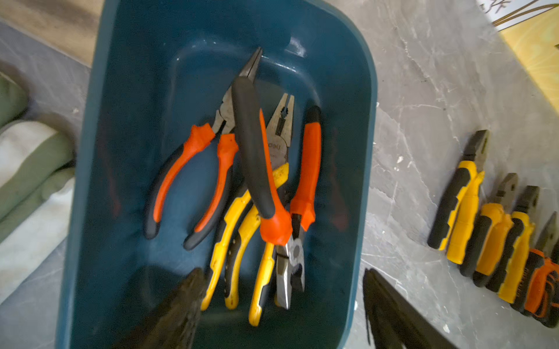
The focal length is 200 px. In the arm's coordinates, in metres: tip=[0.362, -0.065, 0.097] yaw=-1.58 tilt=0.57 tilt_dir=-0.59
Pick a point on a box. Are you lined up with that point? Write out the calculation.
Box: pixel (367, 151)
Spot straight below the gripper: (252, 232)
Gap right in the image ≈ 0.073 m
Gap up in the image ≈ 0.062 m
Image right, in the arm's axes = (cos(yaw), sin(yaw)) = (cos(-1.58), sin(-1.58)) = (-0.009, -1.000)
Image up, in the arm's axes = (-sin(yaw), cos(yaw)) = (1.000, -0.009)
Move = gap right × image right + gap up × image up = 0.073 × (-0.009, -1.000) + 0.062 × (1.000, -0.009) = (0.061, -0.074) m
Target = tip + move = (0.362, -0.065) + (0.061, -0.074) = (0.423, -0.139) m
Length of the move = √(0.061² + (-0.074)²) = 0.096 m
Lined up (within 0.02 m)? 0.096 ≥ 0.02, so no
